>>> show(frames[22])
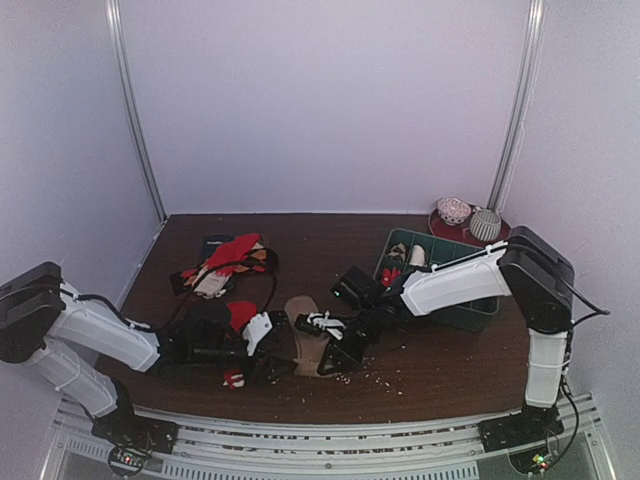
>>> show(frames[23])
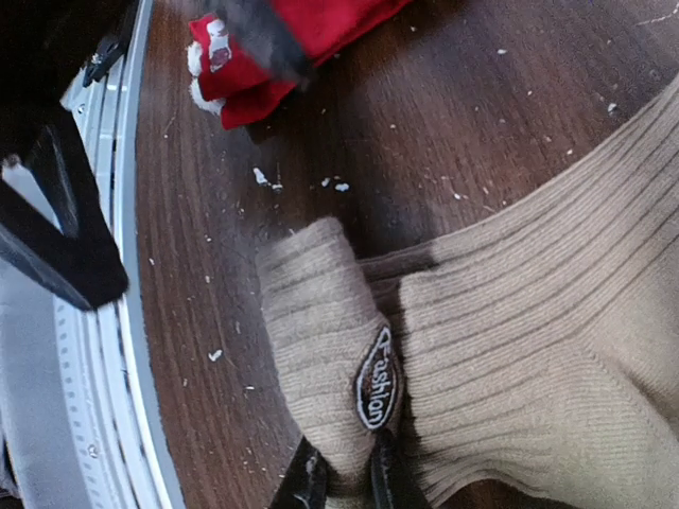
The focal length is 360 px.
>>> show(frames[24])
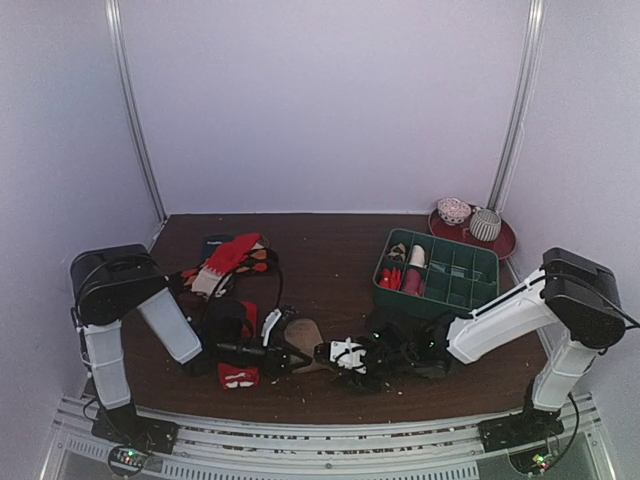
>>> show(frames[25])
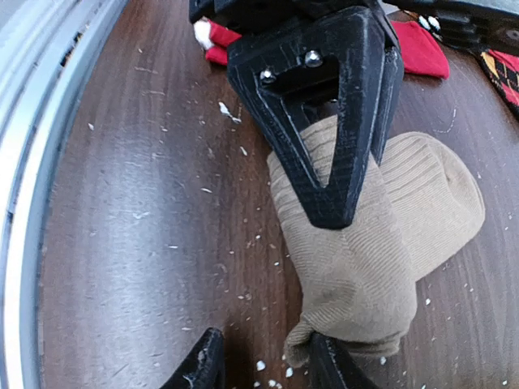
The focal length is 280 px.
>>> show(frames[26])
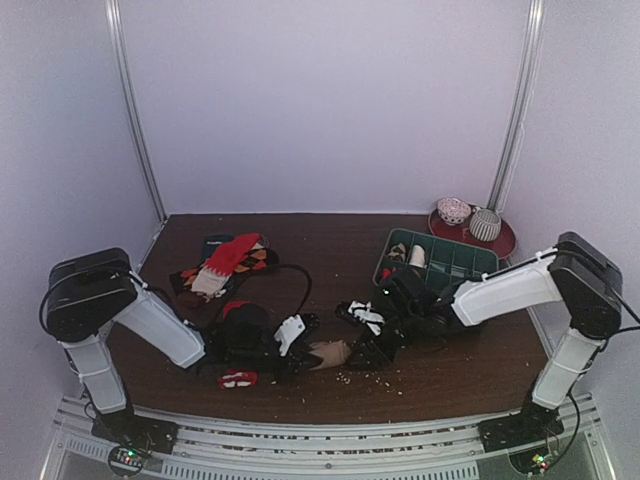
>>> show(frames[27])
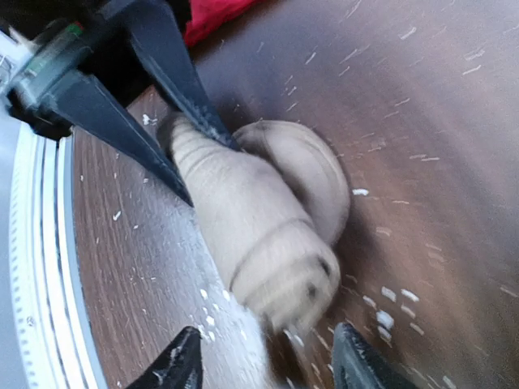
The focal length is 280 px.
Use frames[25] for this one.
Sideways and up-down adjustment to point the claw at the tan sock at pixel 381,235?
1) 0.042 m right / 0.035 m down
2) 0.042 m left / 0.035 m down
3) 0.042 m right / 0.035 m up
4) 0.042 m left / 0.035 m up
3)
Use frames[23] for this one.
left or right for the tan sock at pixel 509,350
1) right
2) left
1)
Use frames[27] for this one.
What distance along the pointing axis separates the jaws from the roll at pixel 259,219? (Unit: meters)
0.016 m
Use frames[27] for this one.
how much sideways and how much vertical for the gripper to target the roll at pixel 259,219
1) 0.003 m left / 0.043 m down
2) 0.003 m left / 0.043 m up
2)
